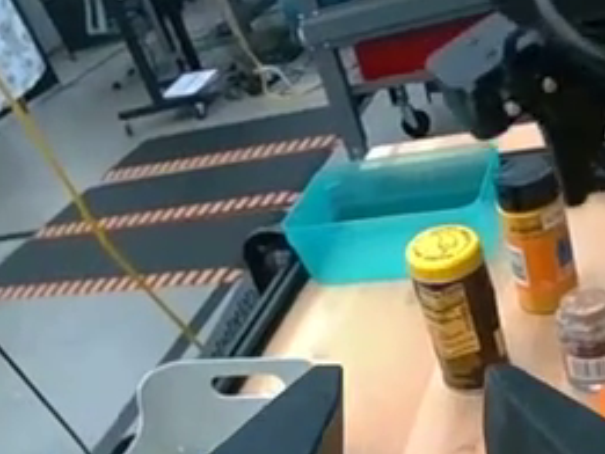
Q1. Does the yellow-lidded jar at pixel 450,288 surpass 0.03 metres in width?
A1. yep

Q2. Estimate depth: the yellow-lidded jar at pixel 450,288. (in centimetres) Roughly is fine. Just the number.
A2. 47

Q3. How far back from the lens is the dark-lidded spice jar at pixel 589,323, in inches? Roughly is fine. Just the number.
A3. 18

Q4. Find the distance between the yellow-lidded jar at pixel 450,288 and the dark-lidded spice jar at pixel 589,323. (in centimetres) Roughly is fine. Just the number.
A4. 9

